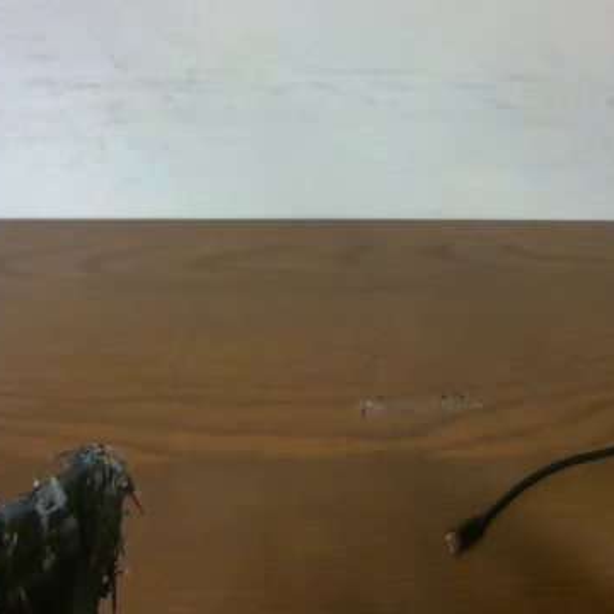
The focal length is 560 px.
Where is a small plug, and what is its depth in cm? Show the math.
Position in the image: (464, 536)
Edge pixels: (449, 547), (485, 521)
Size in pixels = √((485 - 449)² + (547 - 521)²) = 44 px
Physical size ≈ 2.3 cm
Distance from the camera = focal length · physical size / size in pixels = 560 · 2.3 / 44 = 29.3 cm
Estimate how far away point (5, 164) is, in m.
0.566
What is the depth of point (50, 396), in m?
0.359
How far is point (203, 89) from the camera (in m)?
0.540
